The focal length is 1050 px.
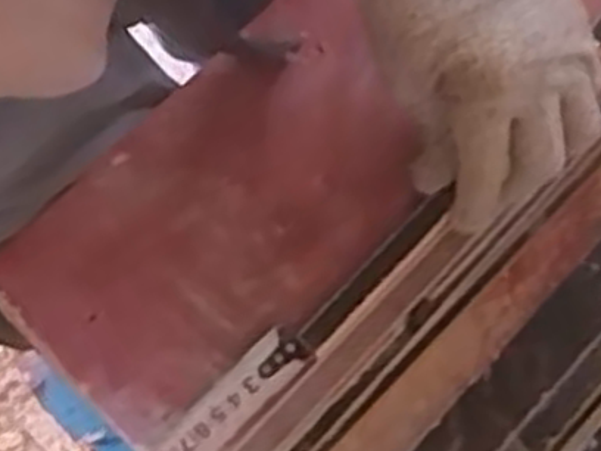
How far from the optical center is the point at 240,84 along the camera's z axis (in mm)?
549

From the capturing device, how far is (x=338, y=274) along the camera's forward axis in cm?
50.6

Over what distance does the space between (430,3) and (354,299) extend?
0.469 ft

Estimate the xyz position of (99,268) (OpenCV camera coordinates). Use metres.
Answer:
(-0.098, 0.021, 0.519)

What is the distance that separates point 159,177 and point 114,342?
87 millimetres

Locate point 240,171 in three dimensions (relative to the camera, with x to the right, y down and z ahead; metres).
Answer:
(-0.030, -0.027, 0.533)

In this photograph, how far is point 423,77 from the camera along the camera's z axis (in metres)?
0.461

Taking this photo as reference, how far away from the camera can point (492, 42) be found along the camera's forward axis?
435mm

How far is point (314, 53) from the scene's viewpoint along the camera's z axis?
548 mm

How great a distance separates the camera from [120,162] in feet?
1.757

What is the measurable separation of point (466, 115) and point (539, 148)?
0.039m

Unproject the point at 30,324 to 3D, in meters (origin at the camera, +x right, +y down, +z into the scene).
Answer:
(-0.130, 0.048, 0.513)

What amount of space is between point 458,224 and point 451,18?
10.2 cm

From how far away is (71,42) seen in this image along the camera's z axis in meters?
0.408

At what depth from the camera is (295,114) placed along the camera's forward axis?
539mm

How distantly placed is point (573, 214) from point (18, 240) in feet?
1.038

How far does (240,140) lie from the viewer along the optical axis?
538mm
